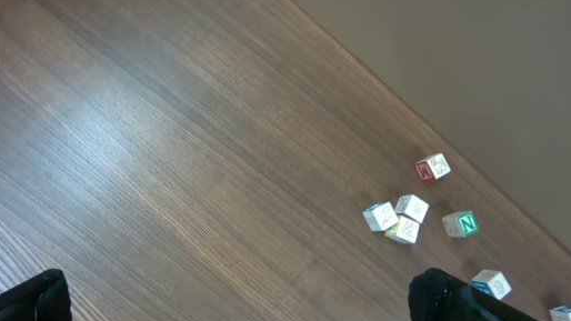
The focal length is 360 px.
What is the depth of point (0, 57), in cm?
46.3
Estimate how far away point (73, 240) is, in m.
0.432
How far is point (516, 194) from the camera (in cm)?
57.0
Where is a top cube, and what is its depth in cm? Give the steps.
Pixel: (431, 167)
Endpoints: (419, 175), (445, 161)
Apparent span = √((445 − 419)² + (175 − 161)²) = 30 px
Physical span ≈ 4.2 cm
Depth = focal length × physical span ÷ apparent span = 360 × 4.2 ÷ 30 = 50.4 cm
